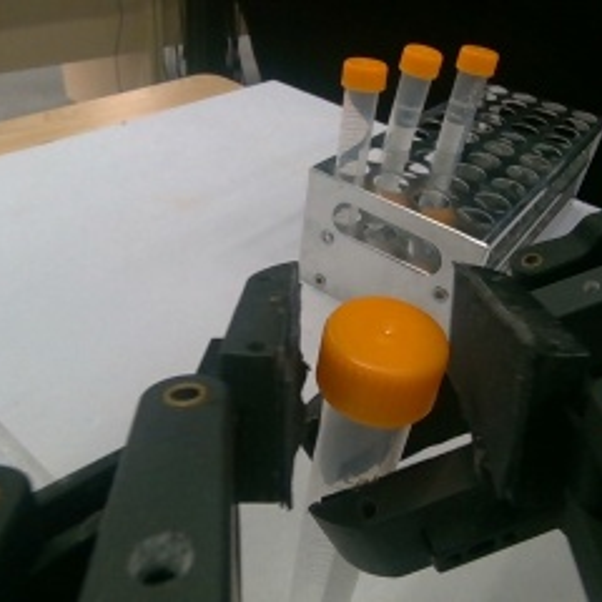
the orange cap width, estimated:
1.9 centimetres
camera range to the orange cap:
8.3 centimetres
